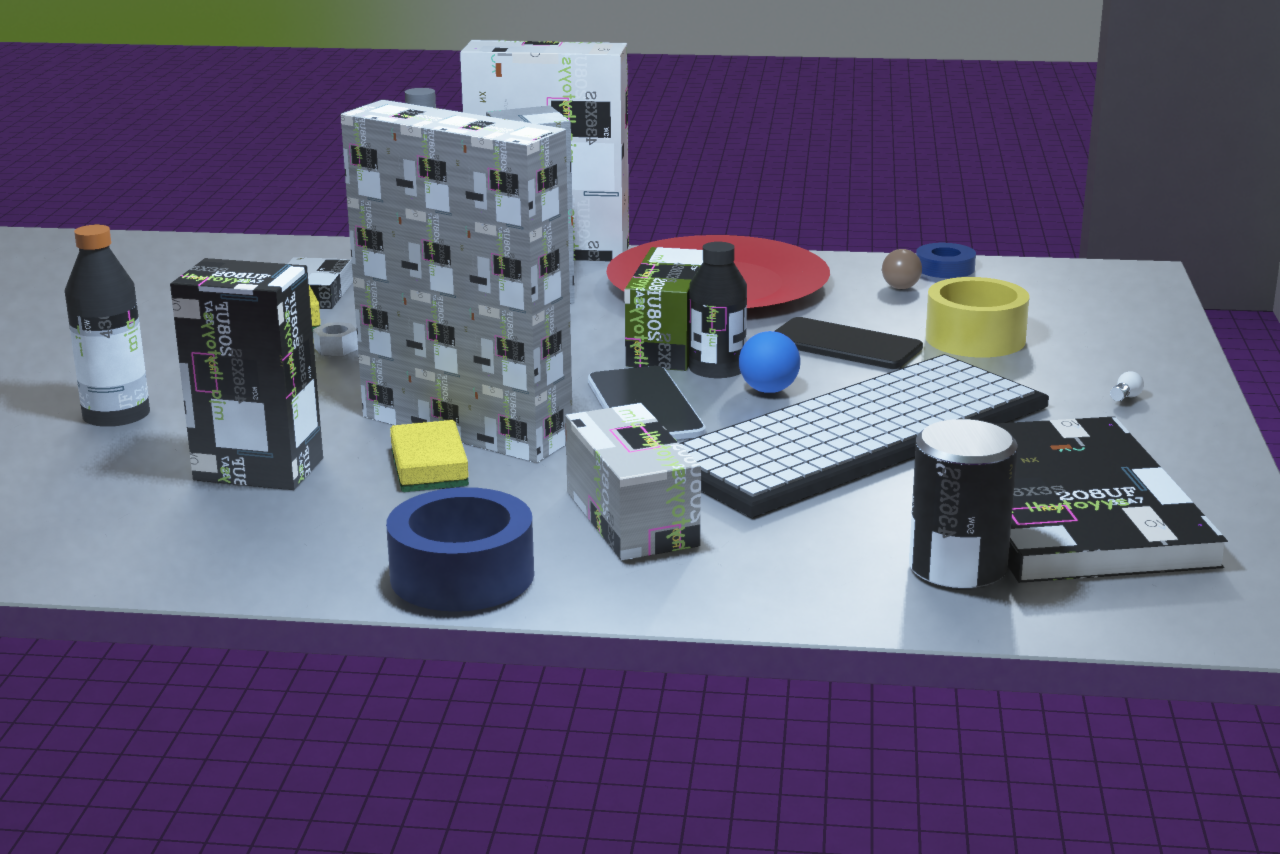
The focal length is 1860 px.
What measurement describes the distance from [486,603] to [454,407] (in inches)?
11.80

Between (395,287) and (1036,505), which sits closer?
(1036,505)

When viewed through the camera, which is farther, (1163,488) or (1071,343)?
(1071,343)

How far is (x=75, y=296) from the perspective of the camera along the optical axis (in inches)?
63.83

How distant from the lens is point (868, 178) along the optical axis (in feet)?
15.950

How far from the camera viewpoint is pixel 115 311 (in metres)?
1.630

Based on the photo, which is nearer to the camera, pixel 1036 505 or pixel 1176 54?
pixel 1036 505

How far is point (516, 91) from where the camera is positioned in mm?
2007

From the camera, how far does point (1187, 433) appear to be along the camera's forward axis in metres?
1.638

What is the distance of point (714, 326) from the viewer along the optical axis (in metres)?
1.740

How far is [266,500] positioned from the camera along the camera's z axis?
152.9 centimetres

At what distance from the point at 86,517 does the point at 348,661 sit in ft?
3.915

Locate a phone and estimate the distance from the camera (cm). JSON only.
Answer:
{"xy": [850, 342], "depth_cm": 182.1}

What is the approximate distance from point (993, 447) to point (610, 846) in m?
1.082

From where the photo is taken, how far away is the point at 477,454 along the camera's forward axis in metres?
1.608

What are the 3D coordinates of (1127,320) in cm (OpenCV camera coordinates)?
(49.7, -10.9, 189.4)

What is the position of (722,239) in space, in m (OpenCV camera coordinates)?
(0.093, -0.212, 2.094)

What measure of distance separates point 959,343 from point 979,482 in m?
0.483
